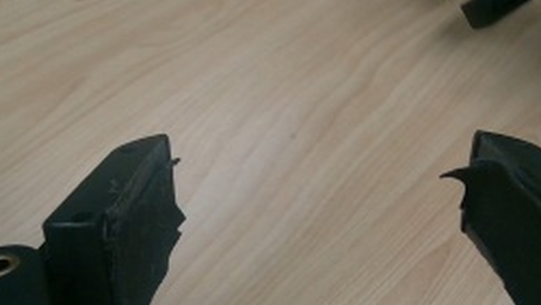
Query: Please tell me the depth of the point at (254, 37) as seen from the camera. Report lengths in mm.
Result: 344 mm
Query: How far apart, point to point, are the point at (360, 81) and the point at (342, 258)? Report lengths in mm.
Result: 137 mm
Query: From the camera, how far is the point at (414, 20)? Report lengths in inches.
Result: 15.0 in
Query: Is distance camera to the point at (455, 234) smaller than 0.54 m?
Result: yep
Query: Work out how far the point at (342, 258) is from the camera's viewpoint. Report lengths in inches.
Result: 10.0 in
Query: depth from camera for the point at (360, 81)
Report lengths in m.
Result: 0.334 m
